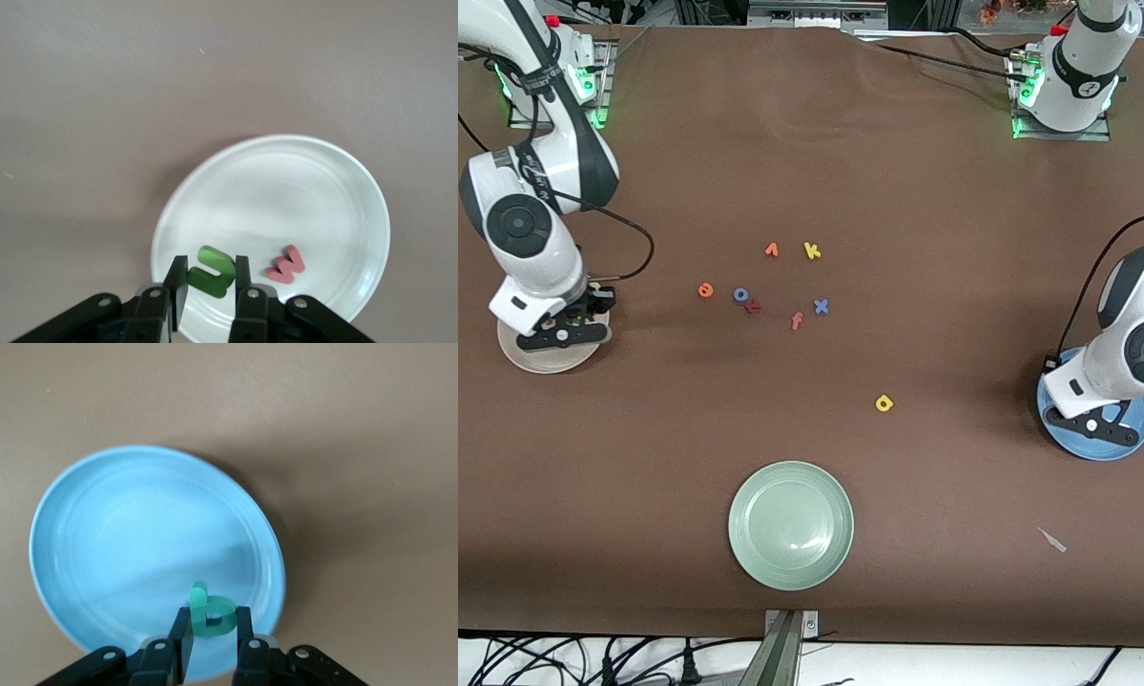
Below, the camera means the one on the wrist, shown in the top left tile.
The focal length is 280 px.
The camera depth at the beige plate at (286, 193) is 23 cm.
The z-distance from the camera to the surface at (228, 106) is 22 cm.
The distance from the camera to the surface at (110, 276) is 23 cm.
Along the camera's viewing axis, the surface at (242, 40) is 21 cm out.
